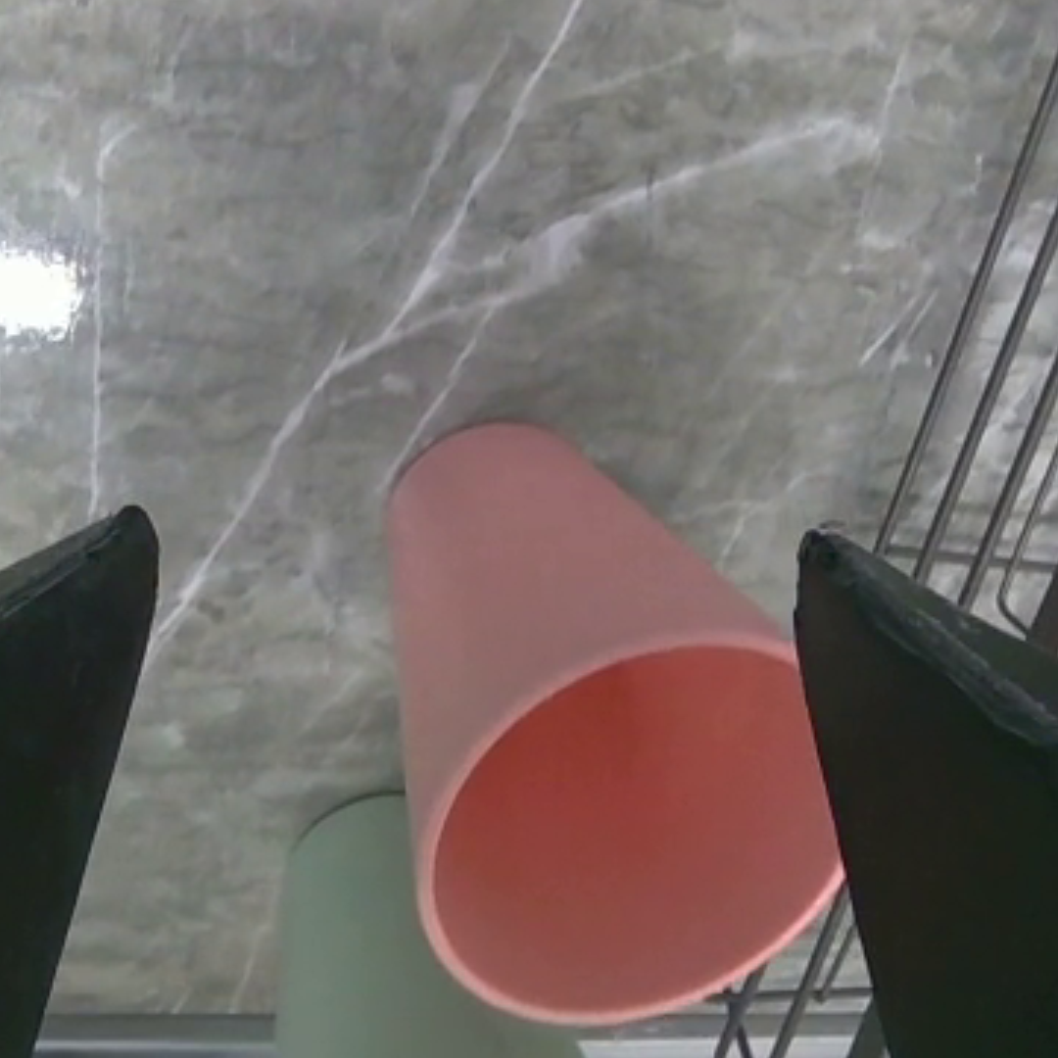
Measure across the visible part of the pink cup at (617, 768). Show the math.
Physical size ≈ 11.8 cm
Endpoints: (588, 466), (642, 1016)
Apparent size = √((642 − 588)² + (1016 − 466)²) = 553 px
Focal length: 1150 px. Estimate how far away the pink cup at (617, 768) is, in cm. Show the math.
Distance from the camera = focal length × physical size ÷ apparent size = 1150 × 11.8 ÷ 553 = 24.5 cm
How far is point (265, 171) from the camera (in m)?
0.270
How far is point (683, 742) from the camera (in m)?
0.256
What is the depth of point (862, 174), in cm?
31.1
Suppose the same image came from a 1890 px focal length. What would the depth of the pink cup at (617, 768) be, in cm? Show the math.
Distance from the camera = focal length × physical size ÷ apparent size = 1890 × 11.8 ÷ 553 = 40.3 cm
